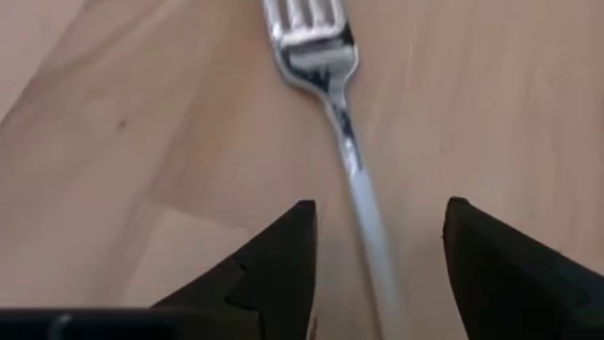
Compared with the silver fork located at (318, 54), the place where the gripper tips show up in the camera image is lower.
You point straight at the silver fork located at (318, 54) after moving 1.9 centimetres to the left and 3.3 centimetres up.
